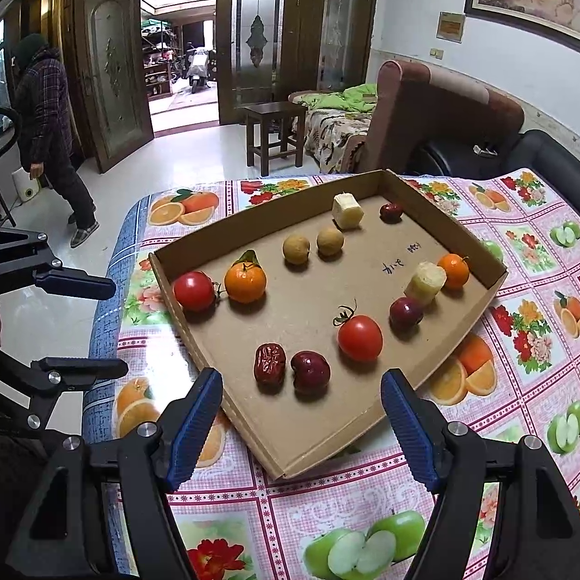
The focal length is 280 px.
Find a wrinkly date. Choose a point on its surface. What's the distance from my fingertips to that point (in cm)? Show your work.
Where the fingertips would meet: at (302, 376), depth ≈ 12.9 cm
Wrinkly date: at (270, 356), depth ≈ 19.4 cm
Ahead = object depth - fingertip depth = 19.4 - 12.9 = 6.5 cm
Right of the fingertips ≈ -2.2 cm
Down from the fingertips ≈ 0.4 cm
Straight-line distance = √(ahead² + right² + down²) = √(6.5² + (-2.2)² + 0.4²) = 6.9 cm
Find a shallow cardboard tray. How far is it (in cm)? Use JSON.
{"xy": [291, 435], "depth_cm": 18.0}
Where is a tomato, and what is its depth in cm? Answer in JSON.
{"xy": [194, 290], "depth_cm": 21.1}
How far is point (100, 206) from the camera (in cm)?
163.7
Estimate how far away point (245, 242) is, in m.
0.280
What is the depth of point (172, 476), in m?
0.061
